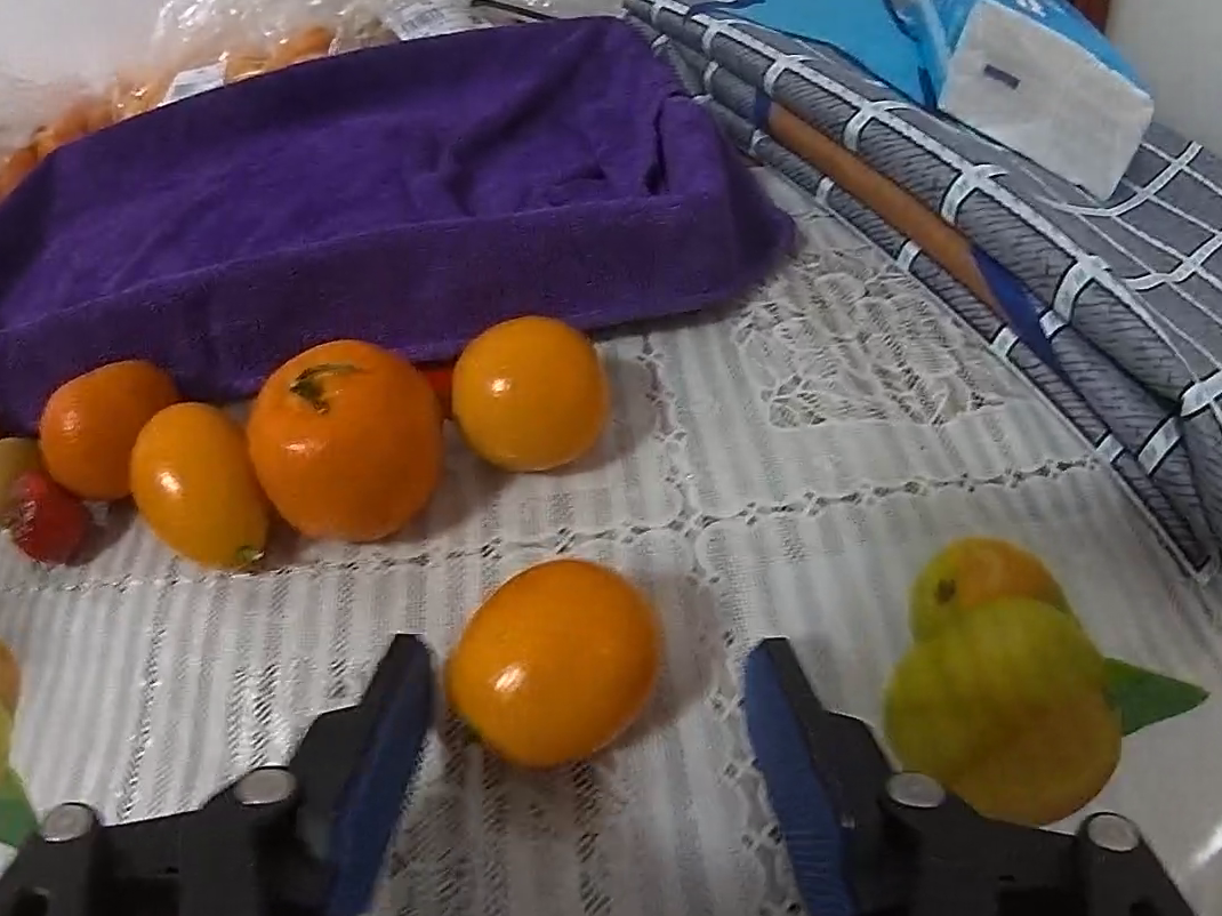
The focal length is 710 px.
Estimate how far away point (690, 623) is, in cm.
13.2
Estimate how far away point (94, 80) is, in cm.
38.1
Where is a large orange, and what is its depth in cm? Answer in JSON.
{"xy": [347, 420], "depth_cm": 12.9}
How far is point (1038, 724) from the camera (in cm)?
10.8
